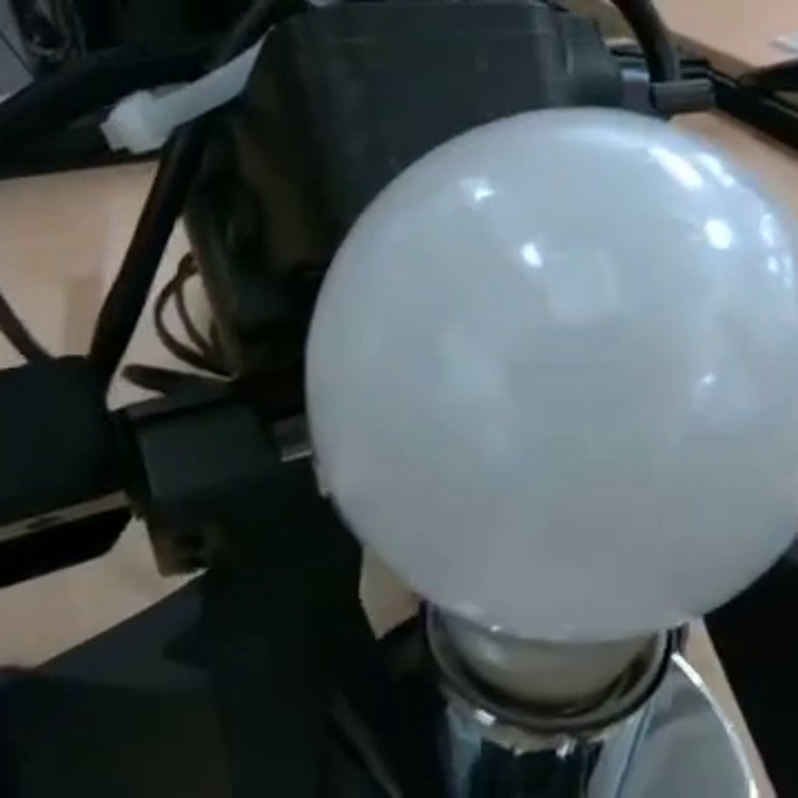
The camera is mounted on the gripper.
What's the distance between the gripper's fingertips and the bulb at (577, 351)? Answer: 2.1 in.
